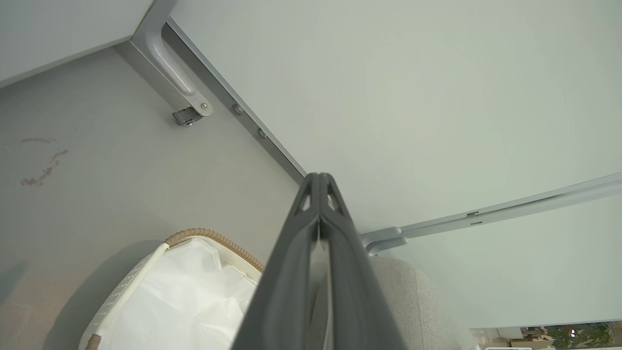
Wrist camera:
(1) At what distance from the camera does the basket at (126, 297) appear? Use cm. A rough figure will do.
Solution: 25 centimeters, roughly.
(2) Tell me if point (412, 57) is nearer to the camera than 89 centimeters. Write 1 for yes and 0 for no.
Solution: 1
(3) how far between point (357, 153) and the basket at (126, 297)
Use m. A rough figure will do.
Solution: About 0.59 meters apart.
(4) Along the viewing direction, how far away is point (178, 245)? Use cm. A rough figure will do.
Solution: It's 35 centimeters away.
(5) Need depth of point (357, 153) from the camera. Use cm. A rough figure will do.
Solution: Estimated at 70 centimeters.
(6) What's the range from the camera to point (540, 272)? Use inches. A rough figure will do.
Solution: 35 inches.
